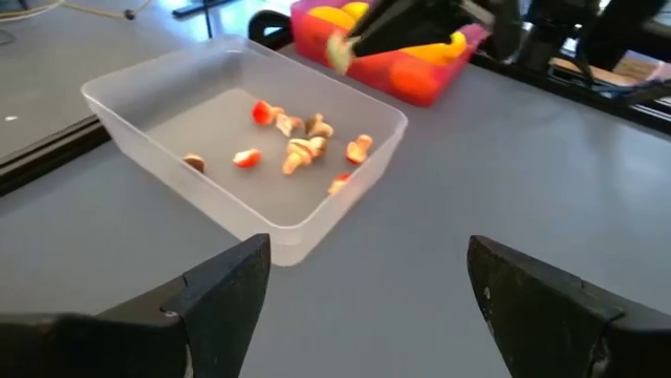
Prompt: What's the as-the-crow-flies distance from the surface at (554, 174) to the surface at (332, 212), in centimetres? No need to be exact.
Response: That's roughly 29 centimetres.

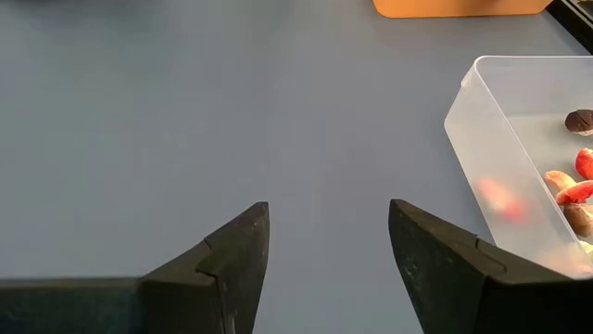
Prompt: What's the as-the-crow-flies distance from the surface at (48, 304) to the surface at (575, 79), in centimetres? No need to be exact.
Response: That's roughly 39 centimetres.

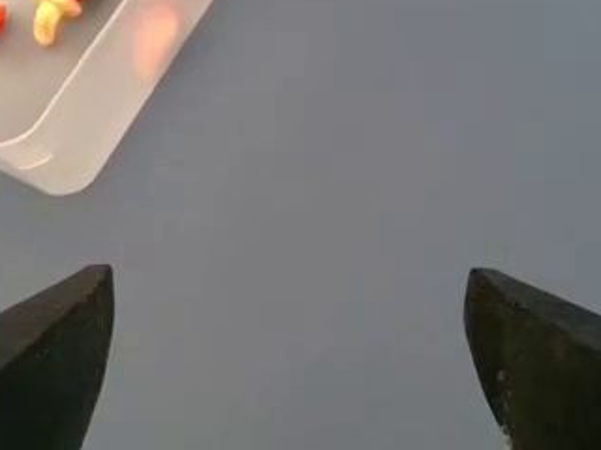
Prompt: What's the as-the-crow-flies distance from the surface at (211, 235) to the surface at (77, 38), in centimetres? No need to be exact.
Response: That's roughly 15 centimetres.

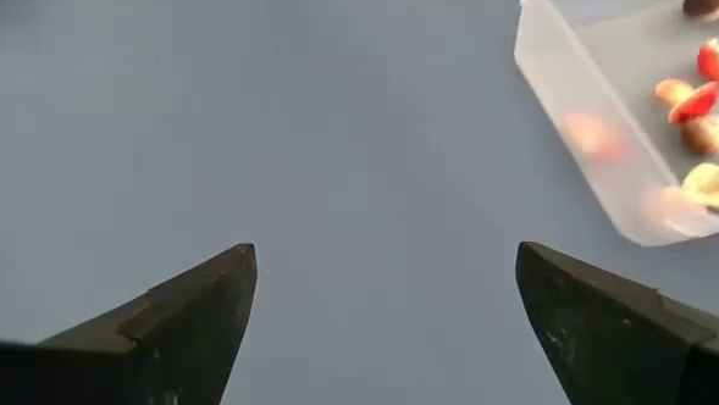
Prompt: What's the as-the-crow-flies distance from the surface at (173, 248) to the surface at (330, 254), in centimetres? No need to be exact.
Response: That's roughly 11 centimetres.

